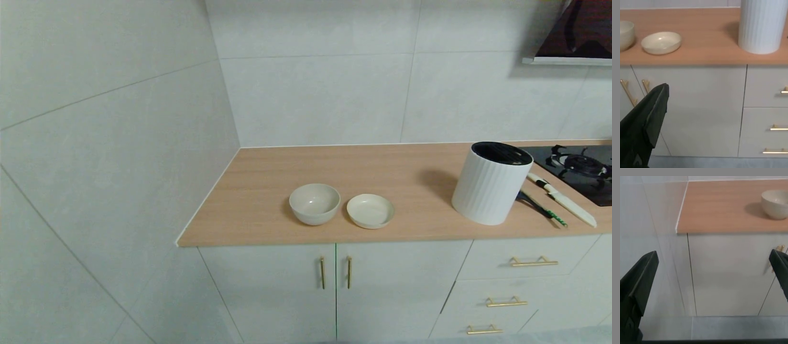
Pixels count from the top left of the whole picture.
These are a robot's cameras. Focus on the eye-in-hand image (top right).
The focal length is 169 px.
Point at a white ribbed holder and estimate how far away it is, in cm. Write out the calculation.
Position in the image: (763, 23)
Edges: (739, 24), (783, 28)
Span in the image = √((783 - 739)² + (28 - 24)²) = 44 px
Actual span ≈ 12.6 cm
Depth = focal length × actual span / span in the image = 169 × 12.6 / 44 = 48.4 cm
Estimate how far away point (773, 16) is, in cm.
44.1
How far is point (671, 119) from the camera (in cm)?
72.2
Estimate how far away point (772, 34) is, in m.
0.473
